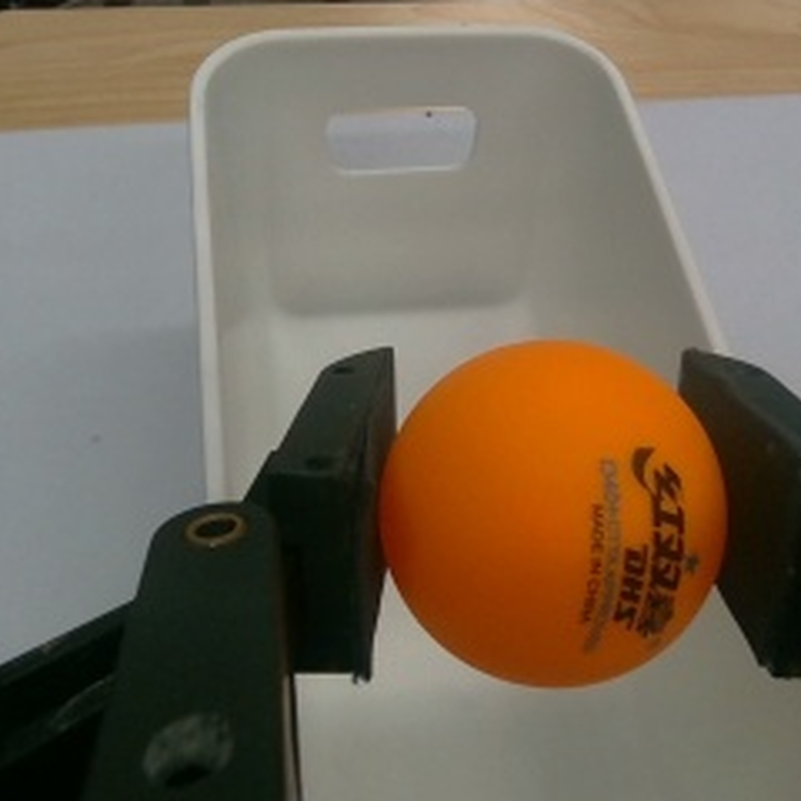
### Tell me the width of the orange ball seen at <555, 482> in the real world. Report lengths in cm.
Somewhere near 4.2cm.

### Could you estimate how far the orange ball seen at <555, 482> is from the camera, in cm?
8.1cm, roughly.

